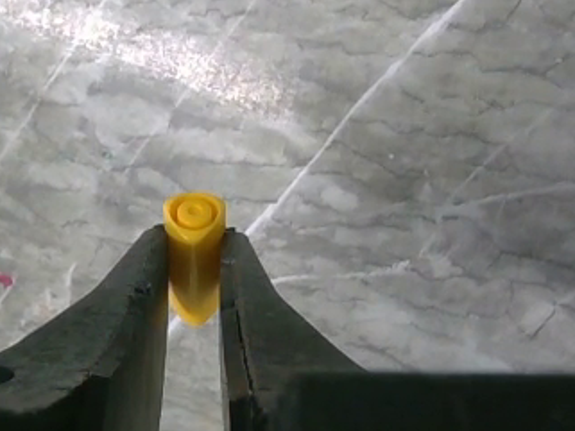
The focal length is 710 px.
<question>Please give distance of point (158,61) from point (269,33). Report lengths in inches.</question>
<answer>1.3 inches</answer>
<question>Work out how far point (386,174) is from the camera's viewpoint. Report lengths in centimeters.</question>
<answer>19.4 centimeters</answer>
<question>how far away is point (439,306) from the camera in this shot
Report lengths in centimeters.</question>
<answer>20.5 centimeters</answer>
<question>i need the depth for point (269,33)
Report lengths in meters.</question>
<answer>0.186 meters</answer>
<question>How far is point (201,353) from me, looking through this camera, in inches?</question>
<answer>9.2 inches</answer>
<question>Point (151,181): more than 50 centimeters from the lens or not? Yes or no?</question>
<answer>no</answer>
